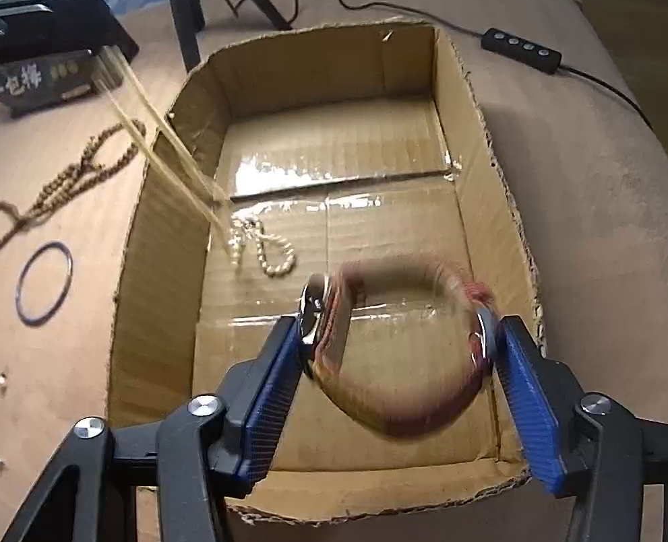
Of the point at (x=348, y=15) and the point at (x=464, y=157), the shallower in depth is the point at (x=464, y=157).
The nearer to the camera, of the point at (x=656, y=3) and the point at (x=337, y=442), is the point at (x=337, y=442).
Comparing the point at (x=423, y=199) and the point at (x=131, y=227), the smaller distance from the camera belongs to the point at (x=131, y=227).
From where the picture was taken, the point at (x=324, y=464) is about 185 millimetres away.
